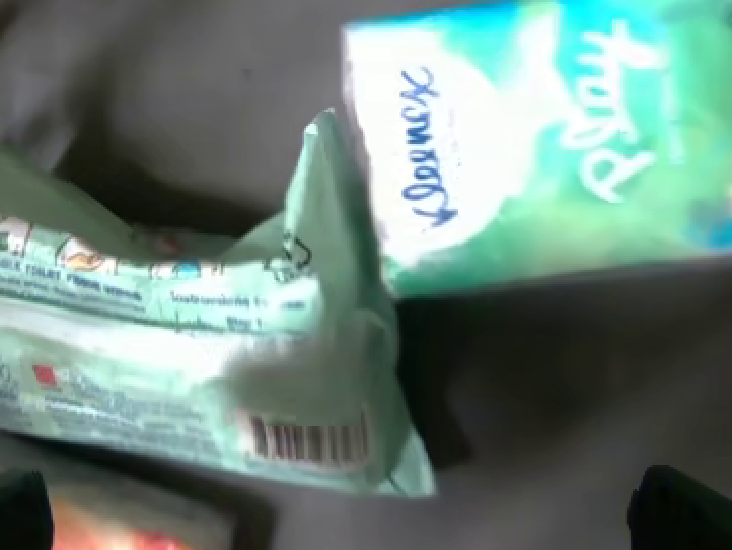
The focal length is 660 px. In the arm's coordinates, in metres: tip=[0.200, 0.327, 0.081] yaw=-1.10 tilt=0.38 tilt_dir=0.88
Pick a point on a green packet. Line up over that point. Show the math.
Green packet: at (147, 346)
Spot straight below the gripper: (354, 430)
Gap right in the picture ≈ -0.040 m
Gap up in the picture ≈ 0.017 m
Picture right, in the arm's axes = (cos(yaw), sin(yaw)) = (cos(-1.10), sin(-1.10)) = (0.454, -0.891)
Picture up, in the arm's axes = (-sin(yaw), cos(yaw)) = (0.891, 0.454)
Move = gap right · picture right + gap up · picture up = -0.040 · (0.454, -0.891) + 0.017 · (0.891, 0.454) = (-0.003, 0.043) m
Target = tip + move = (0.200, 0.327) + (-0.003, 0.043) = (0.197, 0.370) m
Distance to move = √((-0.003)² + 0.043²) = 0.043 m
Lined up to begin with (within 0.02 m)? 0.043 ≥ 0.02, so no
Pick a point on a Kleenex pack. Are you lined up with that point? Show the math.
Kleenex pack: at (582, 120)
Spot straight below the gripper: (354, 430)
Gap right in the picture ≈ 0.040 m
Gap up in the picture ≈ 0.059 m
Picture right, in the arm's axes = (cos(yaw), sin(yaw)) = (cos(-1.10), sin(-1.10)) = (0.454, -0.891)
Picture up, in the arm's axes = (-sin(yaw), cos(yaw)) = (0.891, 0.454)
Move = gap right · picture right + gap up · picture up = 0.040 · (0.454, -0.891) + 0.059 · (0.891, 0.454) = (0.071, -0.009) m
Target = tip + move = (0.200, 0.327) + (0.071, -0.009) = (0.271, 0.318) m
Distance to move = √(0.071² + (-0.009)²) = 0.072 m
Lined up (within 0.02 m)? 0.072 ≥ 0.02, so no
